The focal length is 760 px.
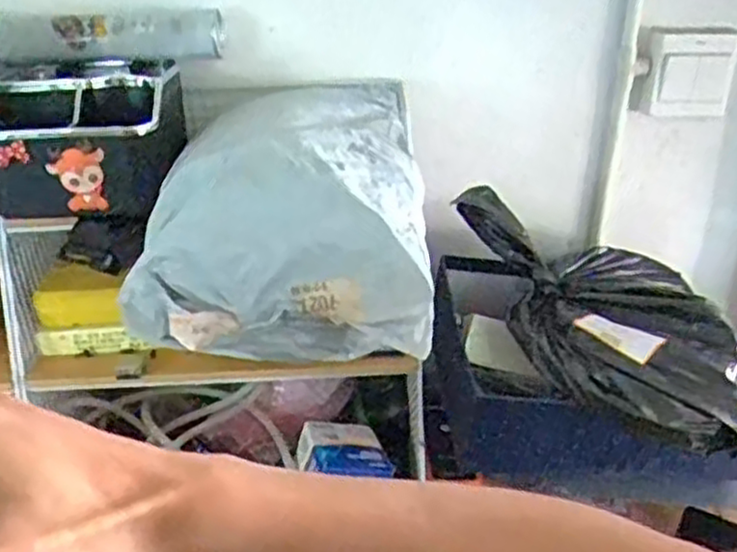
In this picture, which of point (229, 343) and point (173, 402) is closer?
point (229, 343)

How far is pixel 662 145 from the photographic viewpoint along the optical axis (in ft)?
2.911

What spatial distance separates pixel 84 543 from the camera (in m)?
0.256

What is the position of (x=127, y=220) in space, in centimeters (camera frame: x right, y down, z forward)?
(-21.6, -5.0, 68.0)

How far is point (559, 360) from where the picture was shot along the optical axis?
2.303 ft

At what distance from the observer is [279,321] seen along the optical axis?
0.588 meters

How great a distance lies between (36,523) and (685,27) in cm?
73.7

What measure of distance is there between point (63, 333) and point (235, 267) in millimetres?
295

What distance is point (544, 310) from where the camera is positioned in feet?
2.470

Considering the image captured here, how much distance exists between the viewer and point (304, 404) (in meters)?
0.901

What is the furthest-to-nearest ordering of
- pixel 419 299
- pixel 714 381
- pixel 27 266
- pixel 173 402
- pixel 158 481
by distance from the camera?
pixel 173 402 > pixel 27 266 > pixel 714 381 > pixel 419 299 > pixel 158 481

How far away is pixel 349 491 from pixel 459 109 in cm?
61.7

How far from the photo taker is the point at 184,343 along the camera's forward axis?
0.577m

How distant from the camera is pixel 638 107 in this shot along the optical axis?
0.838m

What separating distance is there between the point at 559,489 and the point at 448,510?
1.609 feet

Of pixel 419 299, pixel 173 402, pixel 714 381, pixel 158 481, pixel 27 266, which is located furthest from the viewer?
pixel 173 402

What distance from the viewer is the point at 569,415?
0.685 m

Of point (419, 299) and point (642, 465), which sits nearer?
point (419, 299)

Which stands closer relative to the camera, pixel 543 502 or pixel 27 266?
pixel 543 502

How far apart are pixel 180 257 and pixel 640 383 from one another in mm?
407

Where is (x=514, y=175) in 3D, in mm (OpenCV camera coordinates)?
(184, -127, 952)

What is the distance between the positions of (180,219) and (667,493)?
0.536 metres

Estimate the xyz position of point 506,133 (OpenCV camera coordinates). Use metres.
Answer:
(0.159, -0.163, 0.869)
